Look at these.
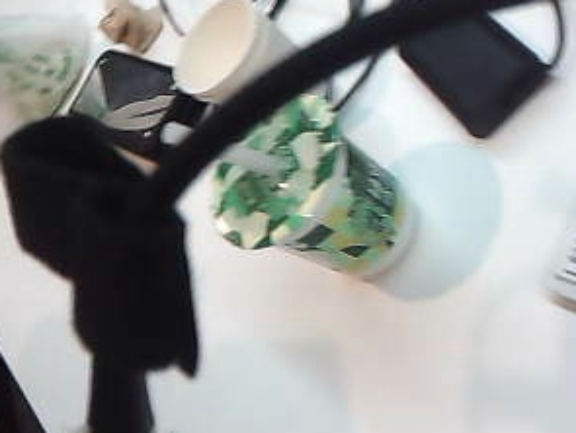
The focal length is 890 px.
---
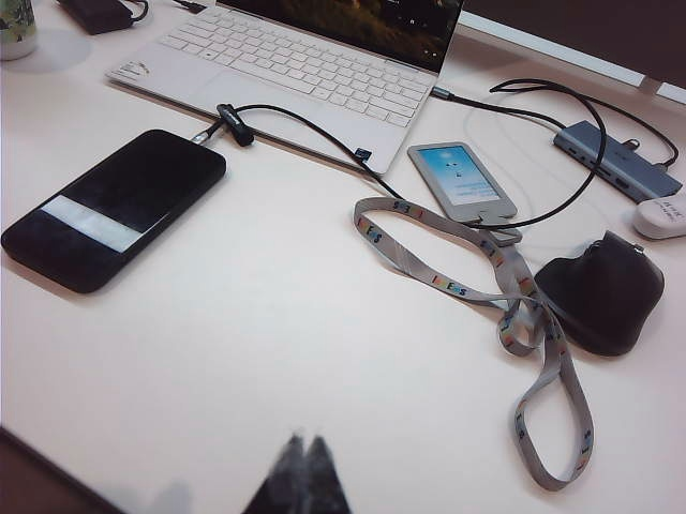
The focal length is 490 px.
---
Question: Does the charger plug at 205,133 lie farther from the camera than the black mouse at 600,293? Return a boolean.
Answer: True

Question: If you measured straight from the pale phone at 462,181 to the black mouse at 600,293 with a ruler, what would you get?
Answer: ~16.2 centimetres.

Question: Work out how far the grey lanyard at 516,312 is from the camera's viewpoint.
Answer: ~35.1 centimetres.

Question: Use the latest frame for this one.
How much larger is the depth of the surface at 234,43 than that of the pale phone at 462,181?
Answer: ~10.1 centimetres.

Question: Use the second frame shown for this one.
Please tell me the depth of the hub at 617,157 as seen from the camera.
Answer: ~49.9 centimetres.

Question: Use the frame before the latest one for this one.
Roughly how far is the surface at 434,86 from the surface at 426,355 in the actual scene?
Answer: ~15.4 centimetres.

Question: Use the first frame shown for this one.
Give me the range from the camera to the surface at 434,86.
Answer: ~52.5 centimetres.

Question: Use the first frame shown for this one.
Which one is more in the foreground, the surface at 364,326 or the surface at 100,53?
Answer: The surface at 364,326.

